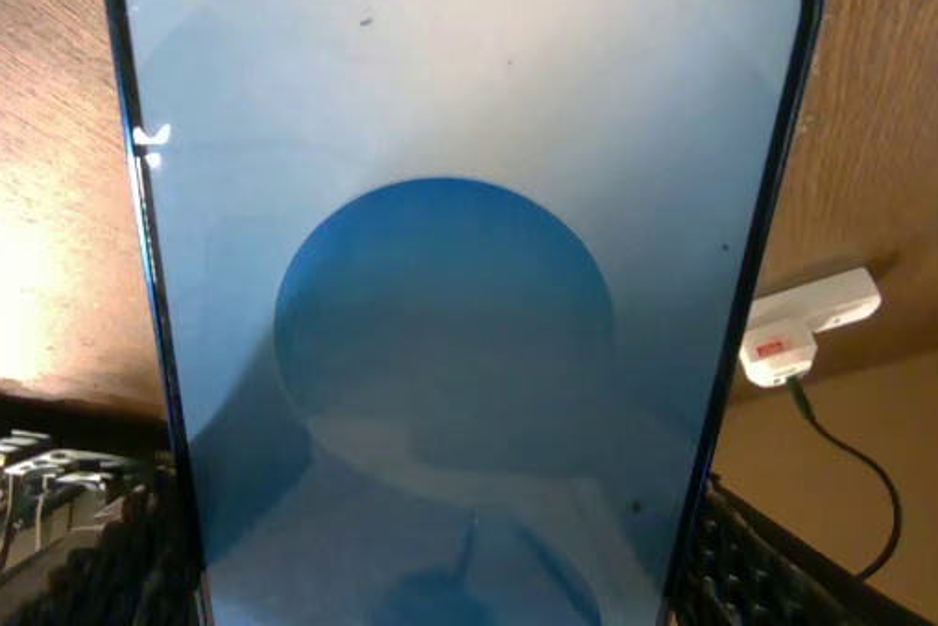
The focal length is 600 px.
The off-center distance of the white adapter @ (828, 303) from the gripper centerline is 28.2 cm right.
The axial distance from the jaws to the white adapter @ (828, 303) is 32.6 cm.
